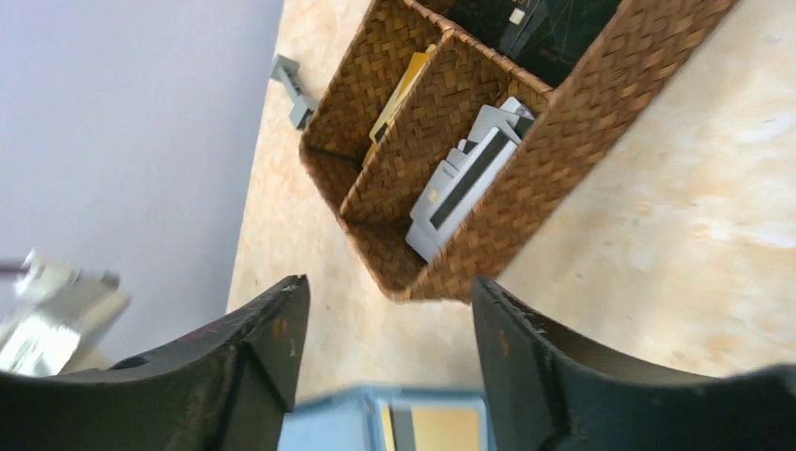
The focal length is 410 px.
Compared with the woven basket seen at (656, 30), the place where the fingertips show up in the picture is lower.
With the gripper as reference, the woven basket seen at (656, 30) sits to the right.
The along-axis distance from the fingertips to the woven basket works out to 11.3 cm.
